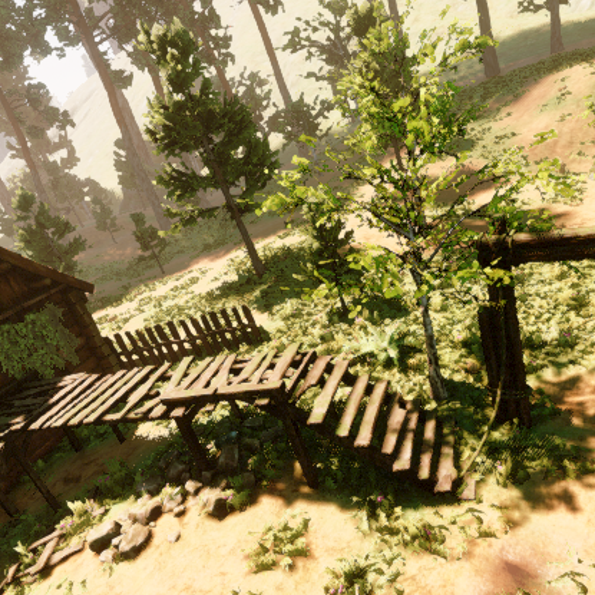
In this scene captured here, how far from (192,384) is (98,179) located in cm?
7004

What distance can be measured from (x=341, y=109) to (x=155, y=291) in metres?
12.2

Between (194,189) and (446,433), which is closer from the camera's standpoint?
(446,433)

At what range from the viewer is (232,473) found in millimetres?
8201

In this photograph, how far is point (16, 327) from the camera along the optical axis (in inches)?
494

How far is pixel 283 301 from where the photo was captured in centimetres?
1574

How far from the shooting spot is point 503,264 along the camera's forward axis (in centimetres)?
646

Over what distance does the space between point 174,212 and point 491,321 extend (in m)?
13.4

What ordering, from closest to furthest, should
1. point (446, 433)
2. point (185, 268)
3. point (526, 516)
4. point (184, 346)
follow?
point (526, 516) → point (446, 433) → point (184, 346) → point (185, 268)

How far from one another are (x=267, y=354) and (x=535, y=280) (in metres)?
8.32

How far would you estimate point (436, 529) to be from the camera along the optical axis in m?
6.18

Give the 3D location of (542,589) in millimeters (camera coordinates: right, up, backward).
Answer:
(2993, -3578, -5054)

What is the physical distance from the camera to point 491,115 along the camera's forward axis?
28.1m

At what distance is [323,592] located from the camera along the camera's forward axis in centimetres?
590

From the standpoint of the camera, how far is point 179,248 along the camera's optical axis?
110ft

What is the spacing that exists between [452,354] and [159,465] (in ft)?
21.4

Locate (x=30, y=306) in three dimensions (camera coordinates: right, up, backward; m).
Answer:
(-7.13, -0.32, -13.25)

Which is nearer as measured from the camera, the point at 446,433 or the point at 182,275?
the point at 446,433

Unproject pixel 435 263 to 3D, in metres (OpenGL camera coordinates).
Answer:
(4.78, 1.13, -15.52)

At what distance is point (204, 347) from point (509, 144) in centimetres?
2012

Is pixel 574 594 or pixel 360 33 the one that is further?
pixel 360 33

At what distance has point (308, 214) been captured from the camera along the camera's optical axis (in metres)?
12.8

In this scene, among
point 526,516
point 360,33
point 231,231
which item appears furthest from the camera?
point 231,231
